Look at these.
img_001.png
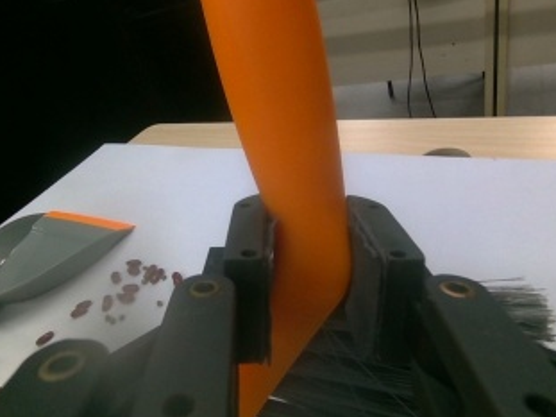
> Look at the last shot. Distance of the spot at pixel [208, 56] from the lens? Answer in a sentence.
The spot at pixel [208, 56] sits about 1432 mm away.
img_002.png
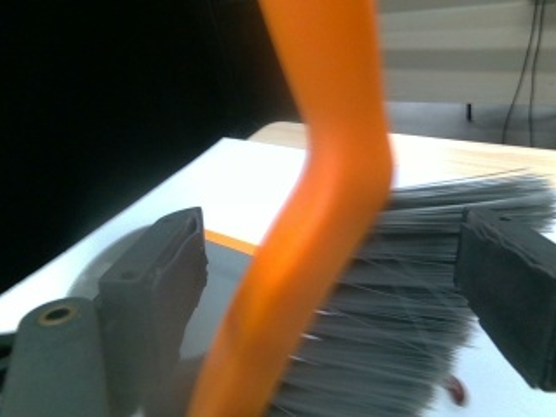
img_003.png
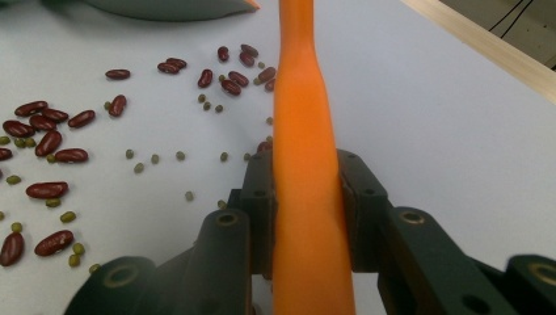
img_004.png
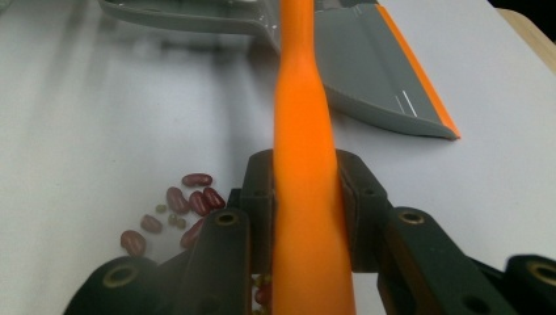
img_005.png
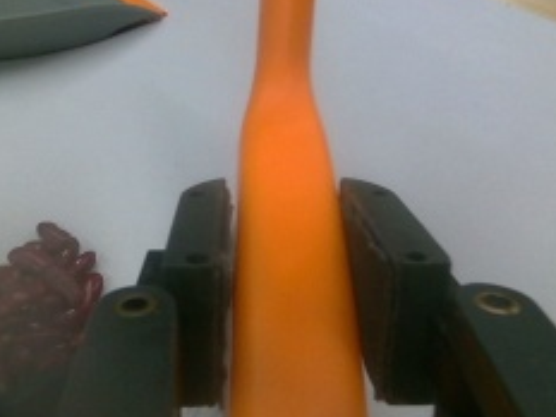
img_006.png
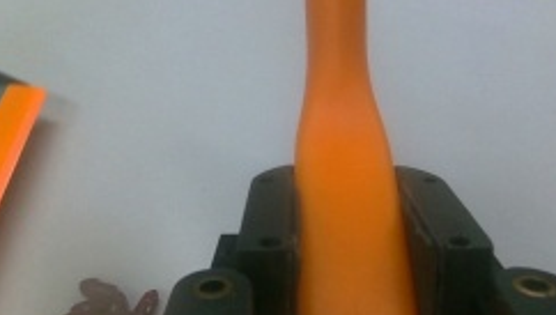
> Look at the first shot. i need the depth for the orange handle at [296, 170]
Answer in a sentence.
I'd estimate 85 mm.
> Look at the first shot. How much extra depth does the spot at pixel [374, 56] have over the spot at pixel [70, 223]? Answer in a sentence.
That's about 929 mm.
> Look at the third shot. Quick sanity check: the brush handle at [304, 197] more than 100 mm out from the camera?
No.
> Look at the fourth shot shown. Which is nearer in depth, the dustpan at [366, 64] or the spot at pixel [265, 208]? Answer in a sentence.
That's the spot at pixel [265, 208].
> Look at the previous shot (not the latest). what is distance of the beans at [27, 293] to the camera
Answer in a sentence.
I'd estimate 167 mm.
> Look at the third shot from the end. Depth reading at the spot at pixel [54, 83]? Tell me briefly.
Around 183 mm.
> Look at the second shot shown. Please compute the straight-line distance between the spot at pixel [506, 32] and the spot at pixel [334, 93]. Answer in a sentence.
The distance is about 1340 mm.
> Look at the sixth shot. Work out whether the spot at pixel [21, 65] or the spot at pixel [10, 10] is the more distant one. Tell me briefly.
Farther: the spot at pixel [10, 10]
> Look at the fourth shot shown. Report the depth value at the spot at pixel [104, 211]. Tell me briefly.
Approximately 144 mm.
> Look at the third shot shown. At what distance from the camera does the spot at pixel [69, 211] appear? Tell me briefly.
Maybe 138 mm.
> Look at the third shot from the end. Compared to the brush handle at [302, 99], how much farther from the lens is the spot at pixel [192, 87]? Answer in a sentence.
Depth difference is 106 mm.
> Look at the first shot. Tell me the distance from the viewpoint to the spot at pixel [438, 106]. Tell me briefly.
Approximately 1646 mm.
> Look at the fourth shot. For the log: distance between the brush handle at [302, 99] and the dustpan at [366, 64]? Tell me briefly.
Around 176 mm, point to point.
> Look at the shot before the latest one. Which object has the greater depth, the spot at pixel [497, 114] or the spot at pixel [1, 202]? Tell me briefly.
Farther: the spot at pixel [497, 114]
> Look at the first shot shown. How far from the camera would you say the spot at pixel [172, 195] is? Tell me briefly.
457 mm or so.
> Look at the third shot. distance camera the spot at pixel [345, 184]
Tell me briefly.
Somewhere near 82 mm.
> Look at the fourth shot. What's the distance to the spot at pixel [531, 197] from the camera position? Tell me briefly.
Approximately 196 mm.
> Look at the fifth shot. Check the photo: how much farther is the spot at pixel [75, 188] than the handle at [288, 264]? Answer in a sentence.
The gap is 117 mm.
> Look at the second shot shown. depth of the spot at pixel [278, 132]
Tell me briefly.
Roughly 556 mm from the viewpoint.
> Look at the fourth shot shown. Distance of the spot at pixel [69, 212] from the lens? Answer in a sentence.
That's 140 mm.
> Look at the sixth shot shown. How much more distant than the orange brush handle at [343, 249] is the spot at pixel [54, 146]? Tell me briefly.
by 155 mm
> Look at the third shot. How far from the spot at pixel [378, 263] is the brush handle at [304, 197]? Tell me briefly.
Close to 26 mm.
